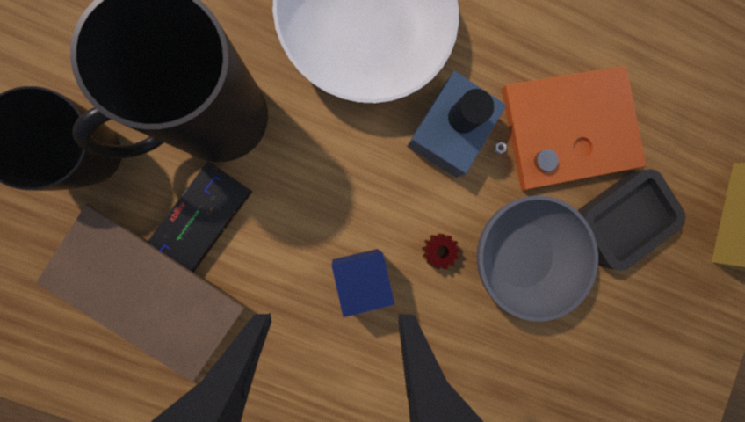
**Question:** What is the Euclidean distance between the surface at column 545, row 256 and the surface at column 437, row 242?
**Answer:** 11 cm

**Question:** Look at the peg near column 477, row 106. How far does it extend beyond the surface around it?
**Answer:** 3 cm

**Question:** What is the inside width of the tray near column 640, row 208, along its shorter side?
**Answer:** 5 cm

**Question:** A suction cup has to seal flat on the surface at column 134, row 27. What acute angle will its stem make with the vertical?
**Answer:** 90°

